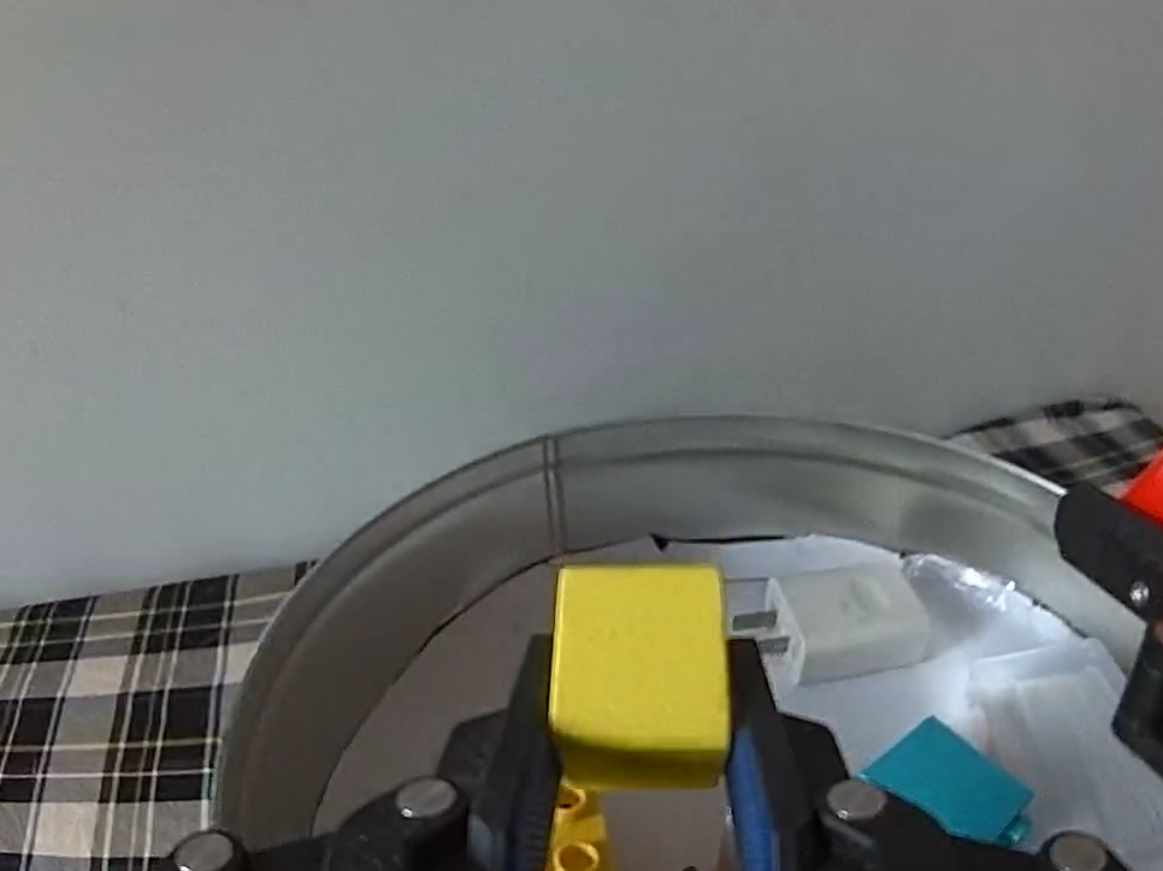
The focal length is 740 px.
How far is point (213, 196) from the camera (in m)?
0.218
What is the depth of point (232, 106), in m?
0.205
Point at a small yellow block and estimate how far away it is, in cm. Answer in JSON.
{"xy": [638, 682], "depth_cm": 9.9}
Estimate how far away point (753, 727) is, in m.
0.093
